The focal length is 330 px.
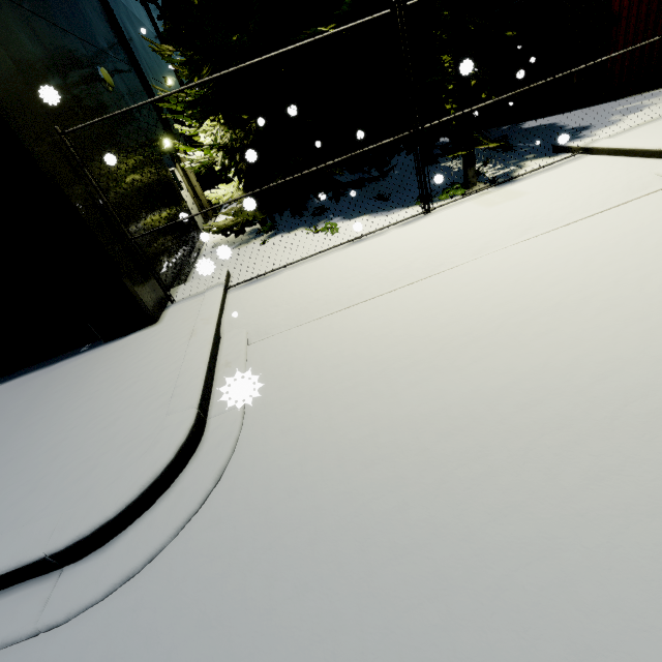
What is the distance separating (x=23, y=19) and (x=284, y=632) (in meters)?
9.12

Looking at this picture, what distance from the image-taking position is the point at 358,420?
2.95 metres

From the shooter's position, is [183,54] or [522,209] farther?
[183,54]

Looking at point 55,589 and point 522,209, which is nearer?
point 55,589

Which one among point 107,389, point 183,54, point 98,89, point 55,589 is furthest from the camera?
point 183,54

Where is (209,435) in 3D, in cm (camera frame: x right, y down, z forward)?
(-120, 104, 327)

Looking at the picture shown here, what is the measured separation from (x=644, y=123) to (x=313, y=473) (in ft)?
28.7

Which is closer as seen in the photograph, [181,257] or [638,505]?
[638,505]

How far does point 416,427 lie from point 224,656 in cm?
187

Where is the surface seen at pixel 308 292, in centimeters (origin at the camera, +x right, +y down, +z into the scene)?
(-35, -61, 516)

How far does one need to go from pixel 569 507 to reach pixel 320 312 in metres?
3.49

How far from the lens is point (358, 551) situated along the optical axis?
2.11 meters

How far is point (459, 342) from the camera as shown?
337cm

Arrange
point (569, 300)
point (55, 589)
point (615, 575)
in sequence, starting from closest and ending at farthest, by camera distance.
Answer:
point (615, 575)
point (55, 589)
point (569, 300)

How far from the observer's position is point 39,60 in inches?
216

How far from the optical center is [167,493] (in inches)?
113

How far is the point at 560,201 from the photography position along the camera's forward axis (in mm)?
5090

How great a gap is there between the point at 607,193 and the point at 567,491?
4969 mm

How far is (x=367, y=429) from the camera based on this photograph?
2.84 meters

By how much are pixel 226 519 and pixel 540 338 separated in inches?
123

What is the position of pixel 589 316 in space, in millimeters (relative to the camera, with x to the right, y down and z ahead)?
(2426, -141, 3111)

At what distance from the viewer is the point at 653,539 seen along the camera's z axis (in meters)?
1.73

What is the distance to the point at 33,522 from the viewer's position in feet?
9.00
